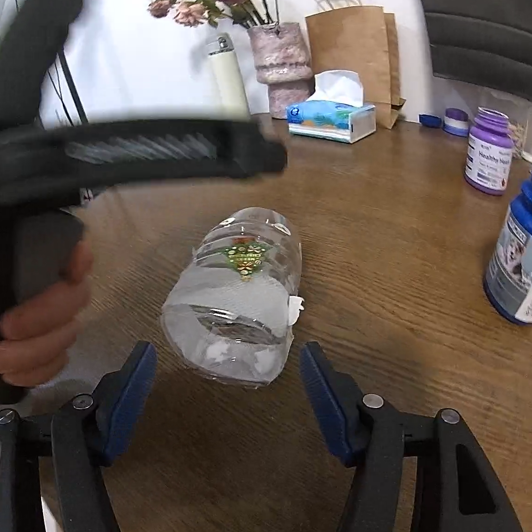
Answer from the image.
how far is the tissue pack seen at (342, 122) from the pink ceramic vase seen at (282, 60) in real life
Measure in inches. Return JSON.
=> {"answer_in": 9.7}
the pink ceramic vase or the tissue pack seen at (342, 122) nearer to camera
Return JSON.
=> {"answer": "tissue pack"}
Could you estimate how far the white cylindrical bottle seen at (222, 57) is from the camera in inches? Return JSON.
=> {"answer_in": 19.3}
